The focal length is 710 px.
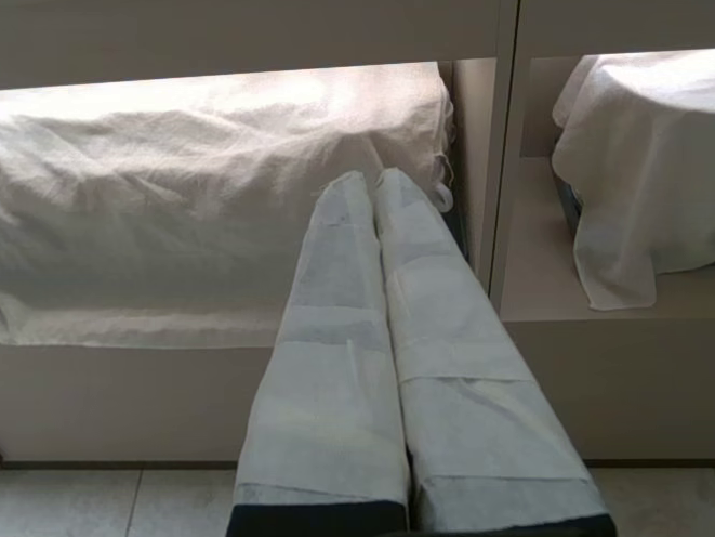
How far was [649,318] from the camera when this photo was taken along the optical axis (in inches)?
36.98

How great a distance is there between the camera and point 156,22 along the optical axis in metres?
0.61

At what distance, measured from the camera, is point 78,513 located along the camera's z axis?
3.965 feet

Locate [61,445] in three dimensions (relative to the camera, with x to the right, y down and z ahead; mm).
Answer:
(-507, 302, 1186)

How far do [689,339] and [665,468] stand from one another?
1.170ft

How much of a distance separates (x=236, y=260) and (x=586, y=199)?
487mm

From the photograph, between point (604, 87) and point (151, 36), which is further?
point (604, 87)

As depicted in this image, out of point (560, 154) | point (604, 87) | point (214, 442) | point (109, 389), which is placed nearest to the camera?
point (604, 87)

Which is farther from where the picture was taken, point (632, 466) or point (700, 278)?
point (632, 466)

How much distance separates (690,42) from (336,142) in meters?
0.40

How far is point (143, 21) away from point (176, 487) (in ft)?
2.86

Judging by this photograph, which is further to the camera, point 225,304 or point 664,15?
point 225,304

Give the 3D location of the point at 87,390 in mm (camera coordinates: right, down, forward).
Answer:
(-414, 186, 1060)

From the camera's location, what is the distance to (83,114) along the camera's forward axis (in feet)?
3.12

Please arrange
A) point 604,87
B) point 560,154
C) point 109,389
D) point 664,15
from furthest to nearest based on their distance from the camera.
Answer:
point 109,389, point 560,154, point 604,87, point 664,15

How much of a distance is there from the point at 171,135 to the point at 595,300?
0.61m

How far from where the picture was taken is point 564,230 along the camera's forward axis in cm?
104.2

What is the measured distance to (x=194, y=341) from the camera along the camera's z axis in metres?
0.96

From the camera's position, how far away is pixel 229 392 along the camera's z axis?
1.06 metres

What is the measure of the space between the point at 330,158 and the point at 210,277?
23.9 centimetres

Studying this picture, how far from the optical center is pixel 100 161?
0.93 metres

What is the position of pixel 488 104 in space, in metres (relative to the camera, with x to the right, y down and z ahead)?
(0.131, -0.165, 0.711)

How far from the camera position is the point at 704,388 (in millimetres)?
1048
